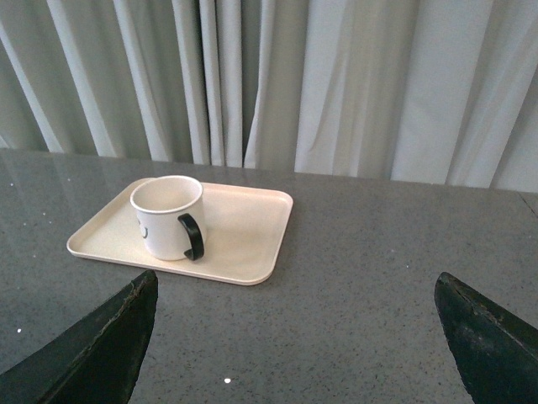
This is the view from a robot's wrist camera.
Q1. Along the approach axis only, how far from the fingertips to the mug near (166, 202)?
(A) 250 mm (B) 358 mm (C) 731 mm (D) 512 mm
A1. B

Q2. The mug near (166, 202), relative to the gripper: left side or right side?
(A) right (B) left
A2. B

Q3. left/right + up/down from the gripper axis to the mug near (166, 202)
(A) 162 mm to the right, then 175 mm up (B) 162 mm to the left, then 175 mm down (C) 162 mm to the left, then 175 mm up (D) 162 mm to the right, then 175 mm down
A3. B

